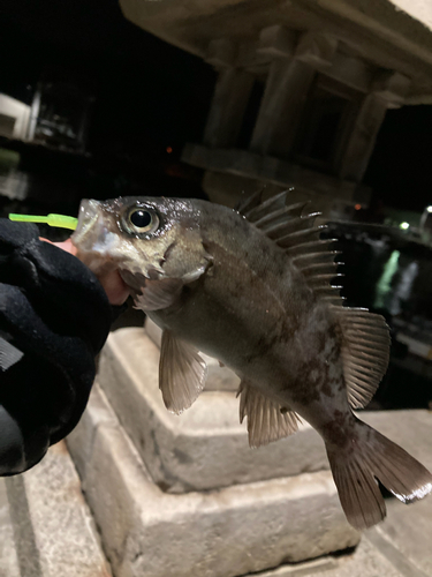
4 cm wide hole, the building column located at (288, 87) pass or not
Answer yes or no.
no
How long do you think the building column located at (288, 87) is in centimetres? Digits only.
24.9
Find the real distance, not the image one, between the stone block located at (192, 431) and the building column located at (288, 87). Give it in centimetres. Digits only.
67.2
